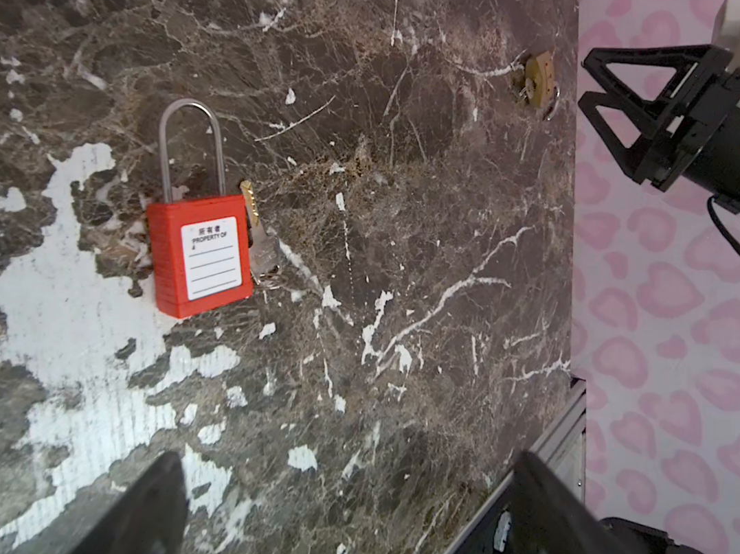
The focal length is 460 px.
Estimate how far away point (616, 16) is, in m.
0.65
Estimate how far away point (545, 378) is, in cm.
58.1
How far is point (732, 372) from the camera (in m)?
0.60
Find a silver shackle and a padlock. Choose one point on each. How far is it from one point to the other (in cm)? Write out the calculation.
Silver shackle: at (185, 101), depth ≈ 19.7 cm
Padlock: at (198, 230), depth ≈ 19.6 cm
Difference across the image ≈ 5.1 cm
Depth difference = 19.7 - 19.6 = 0.1 cm
Distance = sqrt(difference across the image^2 + depth difference^2) = sqrt(5.1^2 + 0.1^2) = 5.1 cm
